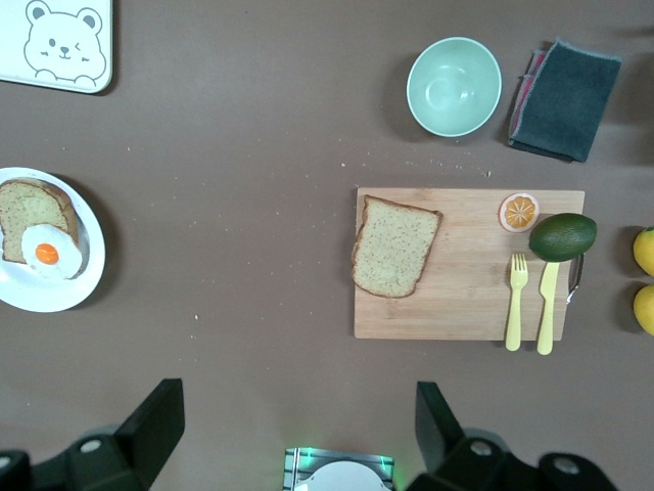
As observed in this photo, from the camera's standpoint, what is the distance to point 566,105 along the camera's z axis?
21.13 inches

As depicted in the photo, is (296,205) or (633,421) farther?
(633,421)

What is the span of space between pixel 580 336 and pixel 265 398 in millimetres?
533

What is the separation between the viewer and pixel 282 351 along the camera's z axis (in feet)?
2.163

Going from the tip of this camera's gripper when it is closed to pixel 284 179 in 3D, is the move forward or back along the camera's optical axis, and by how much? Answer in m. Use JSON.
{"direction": "forward", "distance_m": 0.428}

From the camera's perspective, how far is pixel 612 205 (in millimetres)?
582

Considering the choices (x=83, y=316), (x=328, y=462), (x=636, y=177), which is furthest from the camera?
(x=328, y=462)

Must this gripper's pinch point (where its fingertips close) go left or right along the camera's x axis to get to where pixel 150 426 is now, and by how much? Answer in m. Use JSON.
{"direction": "left", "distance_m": 0.045}

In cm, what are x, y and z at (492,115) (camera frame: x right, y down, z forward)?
(23.1, -18.8, 55.9)

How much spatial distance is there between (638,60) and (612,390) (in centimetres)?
51.0

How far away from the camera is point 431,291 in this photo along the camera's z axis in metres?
0.611

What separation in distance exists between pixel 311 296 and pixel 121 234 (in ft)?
1.037

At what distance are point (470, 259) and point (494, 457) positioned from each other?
1.724 feet

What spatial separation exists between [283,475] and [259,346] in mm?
262

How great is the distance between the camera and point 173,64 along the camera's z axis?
55.8 cm

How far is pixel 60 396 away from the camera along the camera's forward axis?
2.283ft

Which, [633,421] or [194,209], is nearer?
[194,209]

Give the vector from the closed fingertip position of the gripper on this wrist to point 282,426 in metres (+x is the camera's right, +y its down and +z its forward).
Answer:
(-0.072, 0.255, 0.530)

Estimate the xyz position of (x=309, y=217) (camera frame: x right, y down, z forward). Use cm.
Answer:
(-3.1, -4.5, 60.4)

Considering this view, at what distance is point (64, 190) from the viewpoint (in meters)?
0.576

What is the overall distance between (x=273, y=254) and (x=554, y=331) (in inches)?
18.05

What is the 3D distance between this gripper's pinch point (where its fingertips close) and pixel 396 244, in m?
0.432

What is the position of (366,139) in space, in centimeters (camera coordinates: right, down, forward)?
(5.3, -15.6, 57.4)

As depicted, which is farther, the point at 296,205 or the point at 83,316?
the point at 83,316

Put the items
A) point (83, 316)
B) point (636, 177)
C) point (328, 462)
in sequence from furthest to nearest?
point (328, 462), point (83, 316), point (636, 177)

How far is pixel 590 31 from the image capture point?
52.9cm

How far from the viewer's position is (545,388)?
0.658 meters
